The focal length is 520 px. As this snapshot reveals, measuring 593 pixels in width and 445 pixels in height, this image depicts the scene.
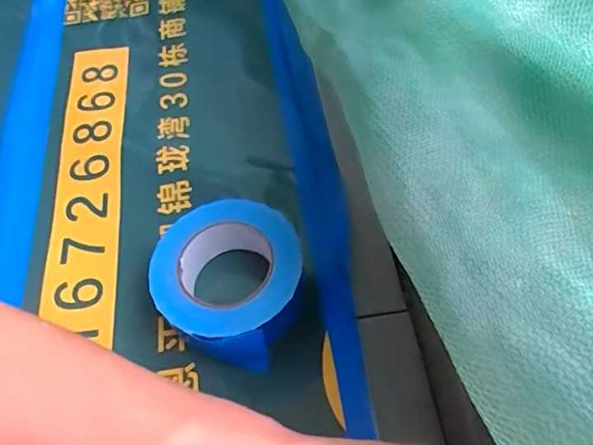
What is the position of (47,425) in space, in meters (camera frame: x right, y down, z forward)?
(-0.098, 0.080, 0.204)

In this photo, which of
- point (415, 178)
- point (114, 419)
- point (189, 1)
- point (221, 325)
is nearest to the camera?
point (114, 419)

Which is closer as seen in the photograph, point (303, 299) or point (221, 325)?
point (221, 325)

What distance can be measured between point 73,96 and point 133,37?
119mm

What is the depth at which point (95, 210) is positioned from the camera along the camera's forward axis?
1.702 ft

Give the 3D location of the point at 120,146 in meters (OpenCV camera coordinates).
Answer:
(-0.189, -0.082, 0.560)

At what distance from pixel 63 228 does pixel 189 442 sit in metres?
0.367

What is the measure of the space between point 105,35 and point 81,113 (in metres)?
0.147

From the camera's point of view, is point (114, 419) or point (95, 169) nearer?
point (114, 419)

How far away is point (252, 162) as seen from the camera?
53.9 cm

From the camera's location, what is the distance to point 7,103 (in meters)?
0.608

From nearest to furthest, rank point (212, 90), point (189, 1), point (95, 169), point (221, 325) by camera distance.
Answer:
point (221, 325) < point (95, 169) < point (212, 90) < point (189, 1)

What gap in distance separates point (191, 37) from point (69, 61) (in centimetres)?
15.3

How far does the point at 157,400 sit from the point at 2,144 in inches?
18.84

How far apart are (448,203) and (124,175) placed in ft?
1.308

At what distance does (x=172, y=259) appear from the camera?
435 millimetres

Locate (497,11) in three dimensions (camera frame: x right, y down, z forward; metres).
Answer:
(0.128, -0.135, 0.333)

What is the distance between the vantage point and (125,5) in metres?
0.691

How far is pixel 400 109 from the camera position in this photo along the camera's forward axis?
0.942ft

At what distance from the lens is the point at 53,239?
50.4 cm

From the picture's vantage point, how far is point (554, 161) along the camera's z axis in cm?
25.7

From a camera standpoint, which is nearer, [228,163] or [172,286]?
[172,286]

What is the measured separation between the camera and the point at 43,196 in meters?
0.538
